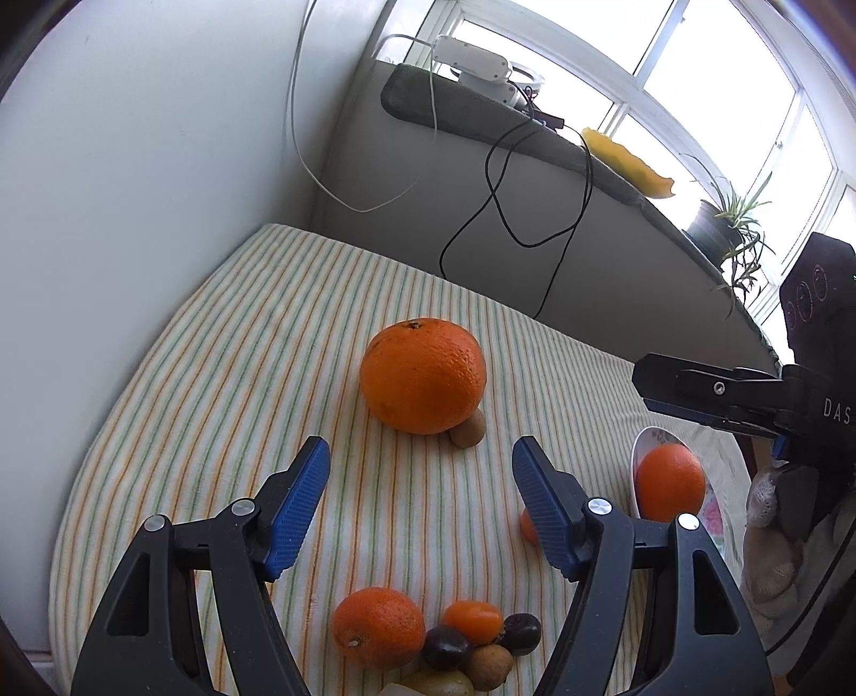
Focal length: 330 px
1. Were the white floral plate seen at (652, 436) exchanged with an item placed at the very middle of the picture, in which direction, right or left, would the white floral plate seen at (652, 436) be carried?
left
2. If a printed copy of the photo were rotated by 180 degrees twice, where would the white floral plate seen at (652, 436) be, left or right?
right
